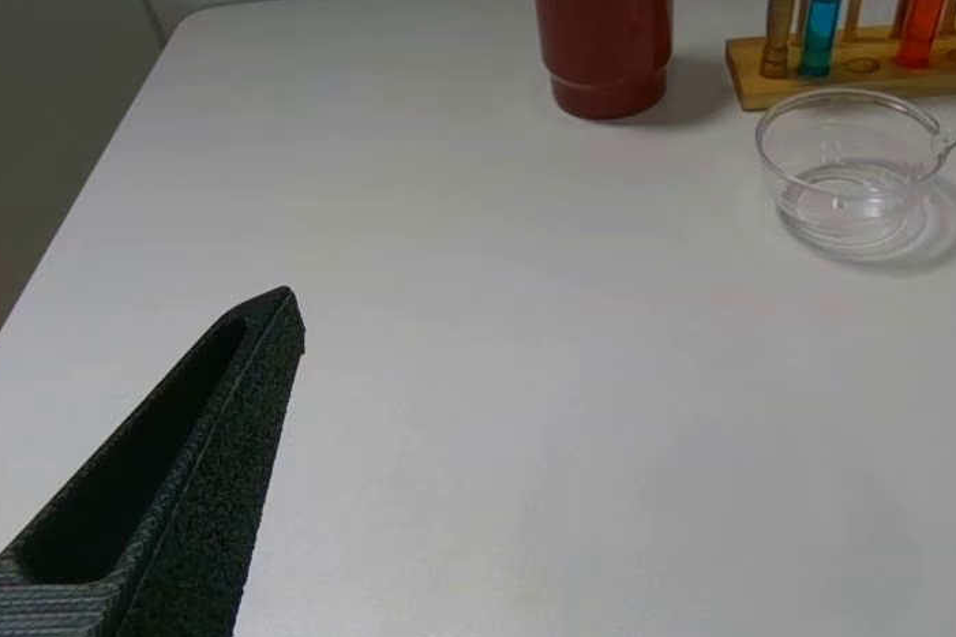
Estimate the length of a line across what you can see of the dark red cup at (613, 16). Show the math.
Physical size ~ 7.4 cm
Endpoints: (539, 26), (671, 10)
Size in pixels = sqrt((671 - 539)**2 + (26 - 10)**2) = 133 px
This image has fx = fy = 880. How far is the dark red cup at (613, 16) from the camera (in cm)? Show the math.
Depth = focal length * physical size / size in pixels = 880 * 7.4 / 133 = 49.0 cm
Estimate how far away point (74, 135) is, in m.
0.77
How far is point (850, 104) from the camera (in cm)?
49.0
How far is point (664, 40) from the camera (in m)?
0.50
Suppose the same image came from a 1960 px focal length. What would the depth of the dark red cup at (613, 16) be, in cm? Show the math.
Depth = focal length * physical size / size in pixels = 1960 * 7.4 / 133 = 109.1 cm
